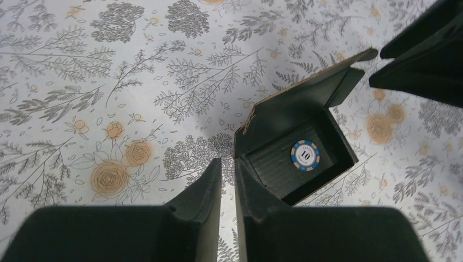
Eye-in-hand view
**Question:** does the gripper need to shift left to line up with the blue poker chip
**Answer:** No

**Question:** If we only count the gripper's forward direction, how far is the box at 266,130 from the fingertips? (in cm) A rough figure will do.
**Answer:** 8cm

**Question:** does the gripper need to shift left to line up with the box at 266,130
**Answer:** No

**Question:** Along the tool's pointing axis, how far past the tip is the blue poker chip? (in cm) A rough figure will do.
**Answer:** 10cm

